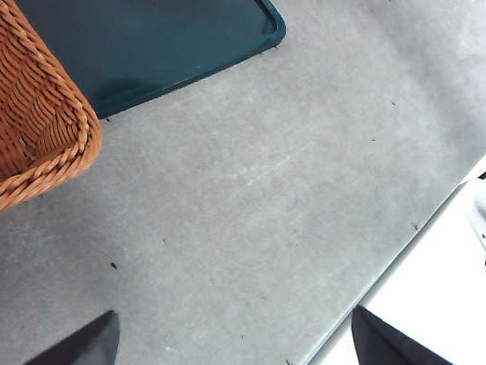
Query: Relative to where the hand is now, is the wicker basket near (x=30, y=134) left or right? Use a full sentence.
Result: Relative to my fingers, the wicker basket is on my left.
Query: Looking down the gripper's axis, how far ahead of the tips is the wicker basket (m)? Use a full sentence.
Result: For the fingertips to be even with the wicker basket, the arm must advance 0.191 m.
Query: Up or down relative to the camera picture to get the arm pointing at the wicker basket? Use a full sentence.
Result: In this camera frame, the fingers aim at the wicker basket once they move up.
